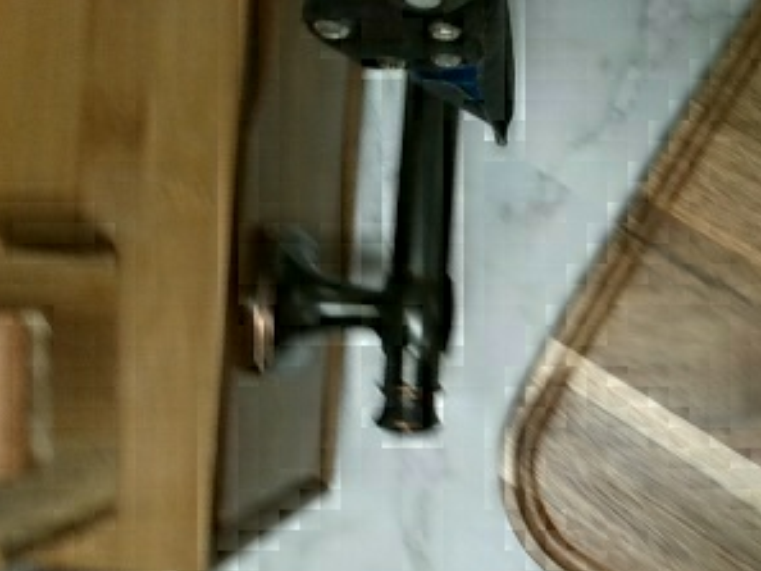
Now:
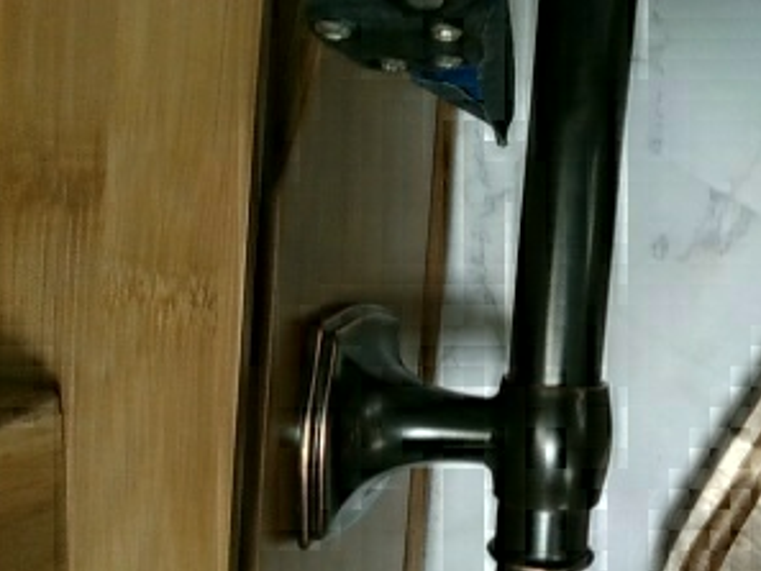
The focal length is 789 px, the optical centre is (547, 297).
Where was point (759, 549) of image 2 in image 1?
[570, 417]
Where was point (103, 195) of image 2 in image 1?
[148, 138]
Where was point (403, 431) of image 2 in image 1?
[321, 311]
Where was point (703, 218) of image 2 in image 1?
[535, 193]
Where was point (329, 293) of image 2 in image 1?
[275, 213]
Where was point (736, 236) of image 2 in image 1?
[556, 206]
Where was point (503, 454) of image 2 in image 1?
[386, 320]
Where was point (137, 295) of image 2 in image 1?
[167, 196]
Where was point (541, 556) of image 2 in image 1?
[409, 382]
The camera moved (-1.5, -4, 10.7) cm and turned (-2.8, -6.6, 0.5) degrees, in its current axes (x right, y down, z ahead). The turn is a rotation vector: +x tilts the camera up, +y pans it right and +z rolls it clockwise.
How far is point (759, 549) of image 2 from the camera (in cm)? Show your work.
In image 1: (570, 417)
Lens distortion: small
Without the rotation = (570, 417) rotated by (2.8, 6.6, -0.5) degrees = (662, 378)
Parallax in y = 378 - 549 = -171 px
Pixels from centre = 378 - 297 = 81 px
Depth = (focal length · move down - pixels from centre · move ahead) / parallax = (789 · (-4) - 81 · 10.7) / (-171) = (-3156 - 866.7) / (-171) = -4022.7 / (-171) = 23.5 cm
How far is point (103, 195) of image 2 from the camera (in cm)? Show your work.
In image 1: (148, 138)
Lens distortion: small
Without the rotation = (148, 138) rotated by (2.8, 6.6, -0.5) degrees = (251, 109)
Parallax in x = 251 - 103 = 148 px
Pixels from centre = 251 - 547 = -296 px
Depth = (focal length · move right - pixels from centre · move ahead) / parallax = (789 · (-1.5) - (-296) · 10.7) / 148 = (-1183.5 - (-3167.2)) / 148 = 1983.7 / 148 = 13.4 cm
